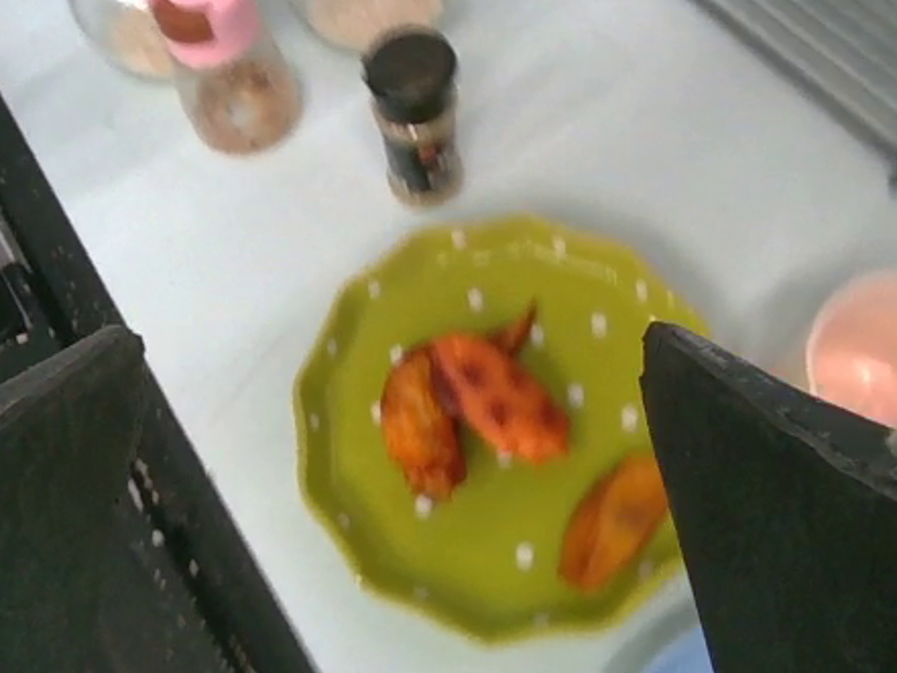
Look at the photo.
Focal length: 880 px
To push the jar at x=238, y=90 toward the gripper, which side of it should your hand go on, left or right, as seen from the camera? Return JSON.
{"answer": "left"}
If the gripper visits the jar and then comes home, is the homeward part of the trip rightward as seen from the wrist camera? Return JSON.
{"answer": "yes"}
